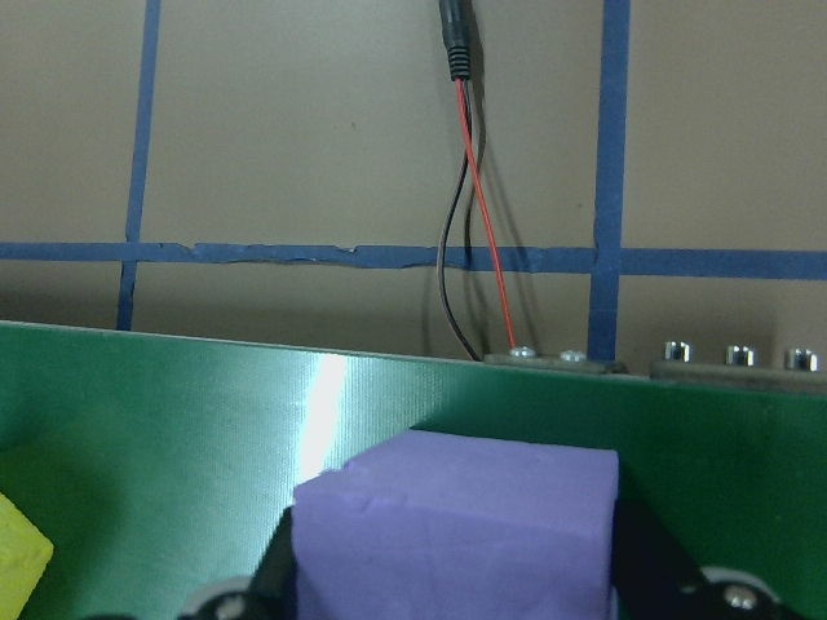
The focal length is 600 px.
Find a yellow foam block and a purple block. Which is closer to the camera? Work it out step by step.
Yellow foam block: pixel (27, 549), depth ≈ 22.0 cm
Purple block: pixel (434, 526), depth ≈ 12.3 cm
Compare the depths: 12.3 < 22.0
Answer: purple block
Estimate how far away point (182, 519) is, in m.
0.21
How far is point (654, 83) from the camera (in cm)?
22.4
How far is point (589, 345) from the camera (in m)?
0.23
